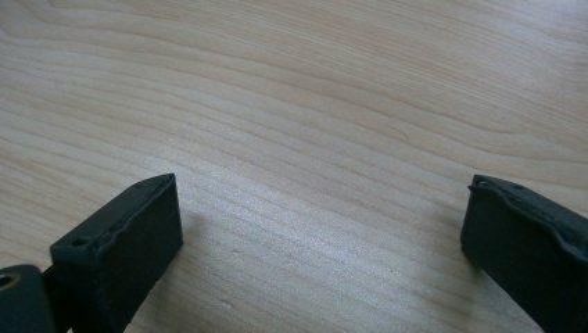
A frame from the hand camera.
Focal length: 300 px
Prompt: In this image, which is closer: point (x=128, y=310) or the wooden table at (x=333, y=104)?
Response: point (x=128, y=310)

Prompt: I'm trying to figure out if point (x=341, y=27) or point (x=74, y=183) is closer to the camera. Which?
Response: point (x=74, y=183)

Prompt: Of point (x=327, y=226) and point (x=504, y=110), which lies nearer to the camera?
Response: point (x=327, y=226)

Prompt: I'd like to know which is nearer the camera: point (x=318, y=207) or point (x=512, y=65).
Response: point (x=318, y=207)

